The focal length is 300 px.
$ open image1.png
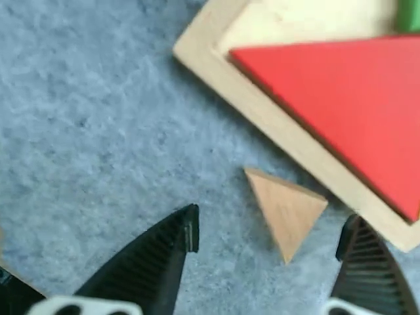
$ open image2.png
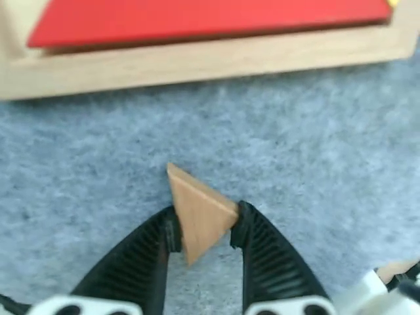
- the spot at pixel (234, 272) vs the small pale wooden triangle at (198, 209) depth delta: 33 mm
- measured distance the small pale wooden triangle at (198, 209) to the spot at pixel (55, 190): 50 mm
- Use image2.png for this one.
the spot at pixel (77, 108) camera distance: 90 mm
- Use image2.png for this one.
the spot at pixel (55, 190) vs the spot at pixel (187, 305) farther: the spot at pixel (187, 305)
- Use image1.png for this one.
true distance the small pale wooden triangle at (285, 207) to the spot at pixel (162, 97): 61 mm
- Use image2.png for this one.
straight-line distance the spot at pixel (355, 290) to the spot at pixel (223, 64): 134 mm
